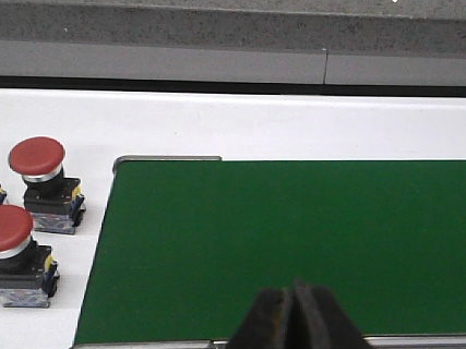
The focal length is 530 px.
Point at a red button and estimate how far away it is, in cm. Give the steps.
Position in the image: (34, 157)
Edge pixels: (9, 155), (63, 155)
Size in pixels = 63 - 9 = 54 px
Actual size ≈ 3.7 cm
Depth = focal length * actual size / size in pixels = 530 * 3.7 / 54 = 36.3 cm
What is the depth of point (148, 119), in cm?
53.9
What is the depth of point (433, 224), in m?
0.371
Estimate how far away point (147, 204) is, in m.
0.370
